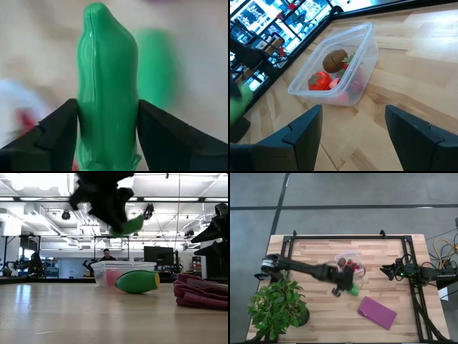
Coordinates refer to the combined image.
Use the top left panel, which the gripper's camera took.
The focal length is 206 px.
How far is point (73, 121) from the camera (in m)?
0.086
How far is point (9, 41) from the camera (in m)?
0.295
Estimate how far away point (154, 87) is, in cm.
21.5
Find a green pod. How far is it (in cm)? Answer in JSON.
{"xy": [106, 83], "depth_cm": 9.1}
